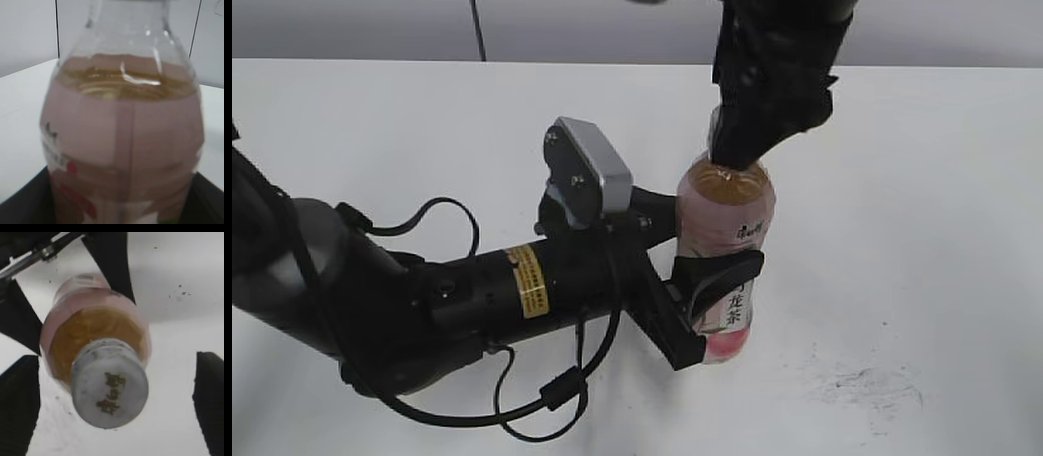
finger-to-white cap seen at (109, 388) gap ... 0.6 centimetres
